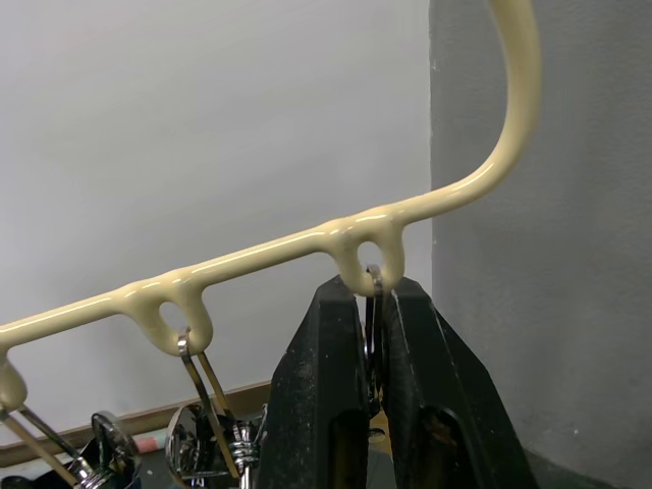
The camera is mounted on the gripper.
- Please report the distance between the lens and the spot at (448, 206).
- The range from the camera to the spot at (448, 206) is 84 mm.
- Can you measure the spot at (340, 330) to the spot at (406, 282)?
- The vector from the spot at (340, 330) to the spot at (406, 282) has a length of 20 mm.
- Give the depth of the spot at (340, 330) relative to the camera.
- From where the picture was taken, the spot at (340, 330) is about 73 mm away.
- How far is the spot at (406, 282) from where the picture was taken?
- The z-distance from the camera to the spot at (406, 282) is 85 mm.
